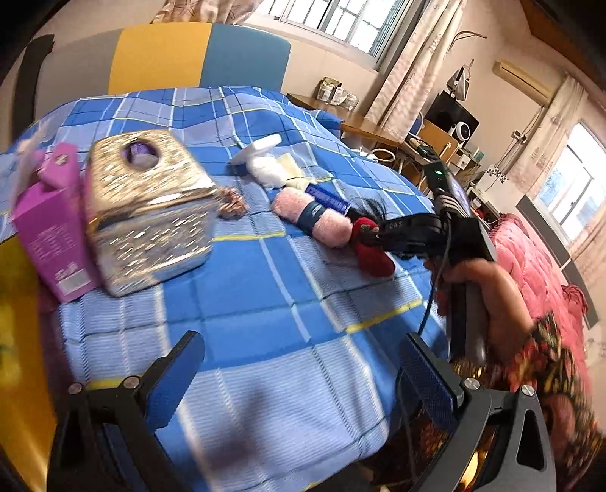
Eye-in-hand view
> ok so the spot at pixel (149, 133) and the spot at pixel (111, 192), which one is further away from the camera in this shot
the spot at pixel (149, 133)
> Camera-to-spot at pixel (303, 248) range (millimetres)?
318mm
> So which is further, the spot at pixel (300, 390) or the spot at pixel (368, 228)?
the spot at pixel (368, 228)
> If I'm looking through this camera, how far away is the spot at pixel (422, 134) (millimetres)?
1740mm
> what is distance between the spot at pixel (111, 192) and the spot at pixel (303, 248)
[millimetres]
244mm
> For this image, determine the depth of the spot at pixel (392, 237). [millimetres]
255mm
